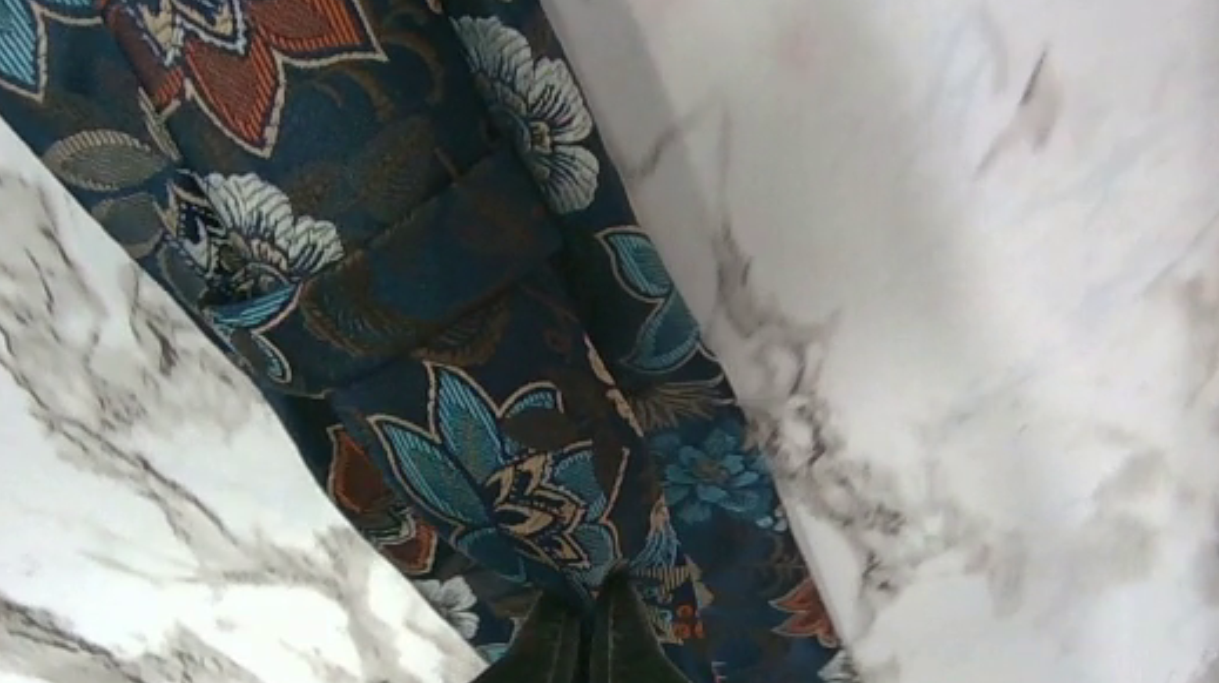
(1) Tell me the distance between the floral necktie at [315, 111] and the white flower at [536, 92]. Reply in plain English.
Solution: The 3D distance between the floral necktie at [315, 111] and the white flower at [536, 92] comes to 30 millimetres.
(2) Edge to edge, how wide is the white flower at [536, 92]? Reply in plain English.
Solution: The physical width of the white flower at [536, 92] comes out to 11 millimetres.
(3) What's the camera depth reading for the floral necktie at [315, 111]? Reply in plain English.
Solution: Measured from the camera, the floral necktie at [315, 111] is 106 millimetres away.
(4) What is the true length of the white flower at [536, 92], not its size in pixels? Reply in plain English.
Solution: Along its longest axis, the white flower at [536, 92] measures 27 millimetres.
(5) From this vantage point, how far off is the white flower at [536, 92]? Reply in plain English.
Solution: In this image, the depth of the white flower at [536, 92] is roughly 121 millimetres.
